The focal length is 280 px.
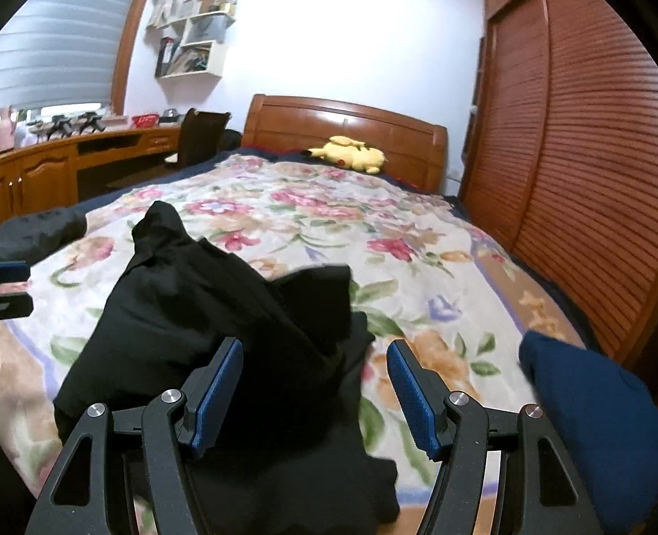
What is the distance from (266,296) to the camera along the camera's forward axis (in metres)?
0.152

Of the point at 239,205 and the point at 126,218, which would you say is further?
the point at 239,205

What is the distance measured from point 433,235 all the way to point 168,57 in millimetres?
2385

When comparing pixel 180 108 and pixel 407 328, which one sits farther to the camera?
pixel 180 108

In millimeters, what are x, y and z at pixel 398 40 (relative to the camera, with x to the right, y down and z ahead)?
(550, -1709, 1504)

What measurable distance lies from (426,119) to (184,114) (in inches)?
78.89

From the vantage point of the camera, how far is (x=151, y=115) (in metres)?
1.468

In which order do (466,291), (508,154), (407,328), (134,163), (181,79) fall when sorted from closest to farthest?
(407,328) < (466,291) < (508,154) < (134,163) < (181,79)

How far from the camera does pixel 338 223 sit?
81.4 centimetres

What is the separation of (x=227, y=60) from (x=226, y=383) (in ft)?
8.187

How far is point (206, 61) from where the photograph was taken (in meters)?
1.533

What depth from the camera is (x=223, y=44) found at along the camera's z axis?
1.567 metres

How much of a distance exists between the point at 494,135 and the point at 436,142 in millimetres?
603

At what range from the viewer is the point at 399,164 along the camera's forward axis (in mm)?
1798

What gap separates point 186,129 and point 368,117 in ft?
4.036

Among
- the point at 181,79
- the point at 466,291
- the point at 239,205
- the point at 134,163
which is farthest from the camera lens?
the point at 181,79

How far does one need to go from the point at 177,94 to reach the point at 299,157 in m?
1.445

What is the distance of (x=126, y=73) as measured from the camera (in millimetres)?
1216

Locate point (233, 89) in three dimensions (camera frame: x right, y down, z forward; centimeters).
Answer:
(-75.6, -145.4, 179.6)

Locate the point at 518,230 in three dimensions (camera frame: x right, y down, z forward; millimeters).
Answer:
(750, -147, 895)

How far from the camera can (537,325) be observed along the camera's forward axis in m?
0.417

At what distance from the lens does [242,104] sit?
1.851m

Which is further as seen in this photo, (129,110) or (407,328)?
(129,110)
